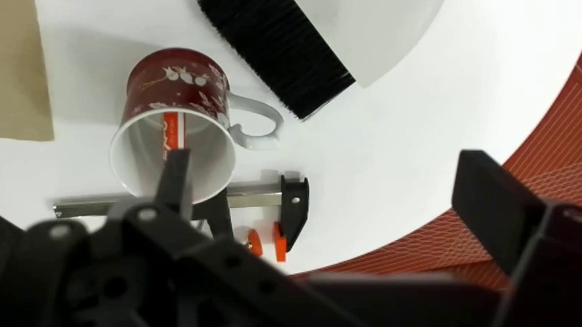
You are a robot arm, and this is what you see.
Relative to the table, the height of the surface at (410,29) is 2.5 cm.
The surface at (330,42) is 2.7 cm above the table.
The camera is 36.9 cm above the table.
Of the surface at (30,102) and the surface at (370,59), the surface at (370,59) is higher.
